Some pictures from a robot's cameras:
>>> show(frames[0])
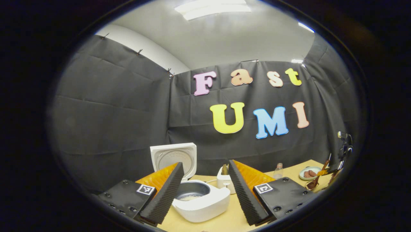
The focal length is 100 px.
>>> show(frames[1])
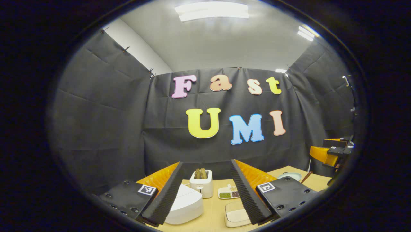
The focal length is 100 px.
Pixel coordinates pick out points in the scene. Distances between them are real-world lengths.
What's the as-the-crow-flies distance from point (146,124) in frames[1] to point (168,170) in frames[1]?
1104 mm
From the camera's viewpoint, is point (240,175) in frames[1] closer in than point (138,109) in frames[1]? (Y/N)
Y
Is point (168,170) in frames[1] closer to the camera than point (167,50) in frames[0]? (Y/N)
Y
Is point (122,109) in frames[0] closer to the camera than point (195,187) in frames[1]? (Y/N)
N
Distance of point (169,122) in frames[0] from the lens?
1173 mm
